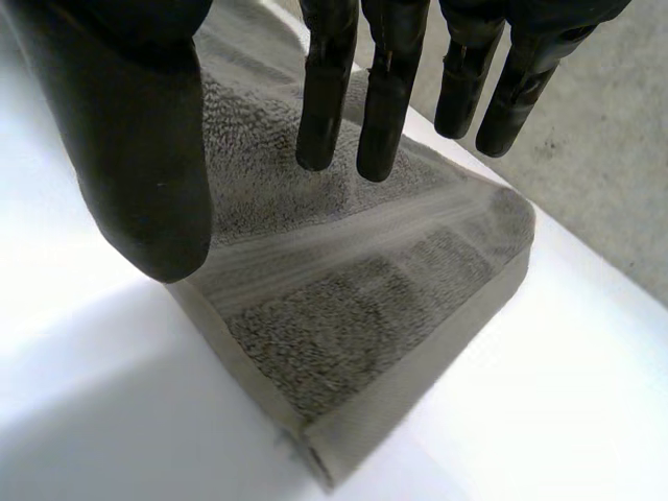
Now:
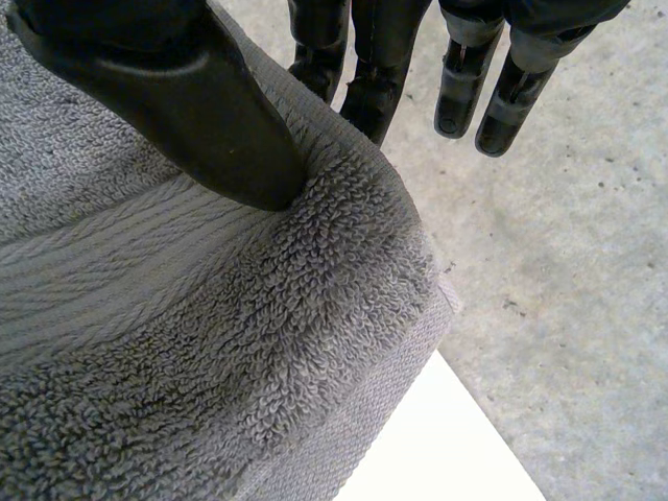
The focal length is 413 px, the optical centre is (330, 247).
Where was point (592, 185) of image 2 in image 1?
out of view
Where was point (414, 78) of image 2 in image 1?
hidden
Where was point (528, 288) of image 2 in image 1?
out of view
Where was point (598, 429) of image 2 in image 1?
out of view
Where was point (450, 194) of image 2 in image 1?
[615, 137]
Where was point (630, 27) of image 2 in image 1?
out of view
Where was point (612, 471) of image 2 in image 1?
out of view
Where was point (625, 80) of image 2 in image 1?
out of view
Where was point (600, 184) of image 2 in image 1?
out of view
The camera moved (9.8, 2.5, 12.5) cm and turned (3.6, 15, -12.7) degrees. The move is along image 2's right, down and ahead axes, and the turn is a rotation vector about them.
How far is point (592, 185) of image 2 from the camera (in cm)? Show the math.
In image 1: out of view, so can't triangulate
Depth by eye: about 45.1 cm
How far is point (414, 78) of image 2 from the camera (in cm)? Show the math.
In image 1: hidden, so can't triangulate
Depth by eye: about 51.4 cm
